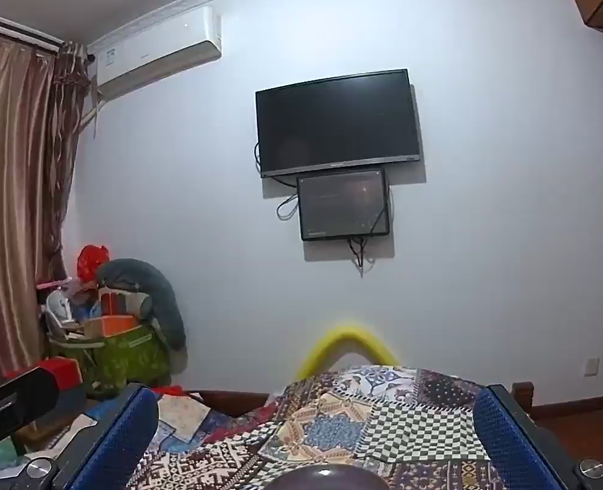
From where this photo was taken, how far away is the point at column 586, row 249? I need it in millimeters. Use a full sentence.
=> From the lens, the point at column 586, row 249 is about 1358 mm away.
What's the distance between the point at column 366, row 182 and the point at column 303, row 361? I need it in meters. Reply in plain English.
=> Straight-line distance, the point at column 366, row 182 to the point at column 303, row 361: 0.881 m.
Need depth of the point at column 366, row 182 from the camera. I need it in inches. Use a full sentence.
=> The distance between the lens and the point at column 366, row 182 is 61.3 in.
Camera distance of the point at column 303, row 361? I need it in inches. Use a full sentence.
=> From where the picture was taken, the point at column 303, row 361 is about 68.1 in away.
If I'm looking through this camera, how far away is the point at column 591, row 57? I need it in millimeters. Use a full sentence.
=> The point at column 591, row 57 appears at a camera distance of 1286 mm.
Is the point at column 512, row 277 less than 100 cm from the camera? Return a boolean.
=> false
